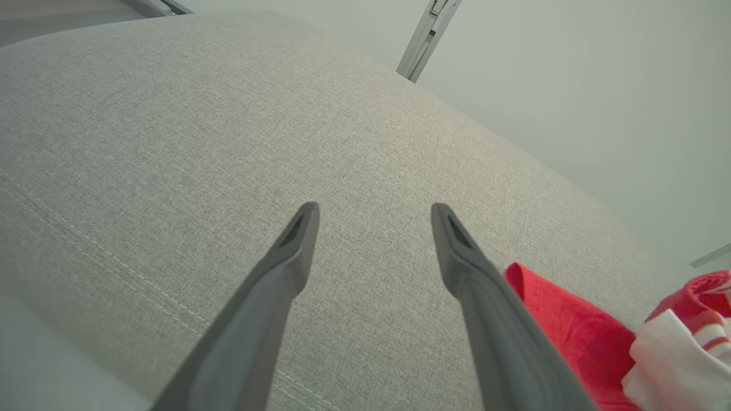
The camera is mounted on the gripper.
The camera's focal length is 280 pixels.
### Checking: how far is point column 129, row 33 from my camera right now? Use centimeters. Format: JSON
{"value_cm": 26.0}

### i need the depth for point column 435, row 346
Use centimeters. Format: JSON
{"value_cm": 17.6}

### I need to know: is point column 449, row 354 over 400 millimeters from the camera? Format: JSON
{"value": false}

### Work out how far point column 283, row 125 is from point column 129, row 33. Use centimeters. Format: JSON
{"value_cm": 19.3}

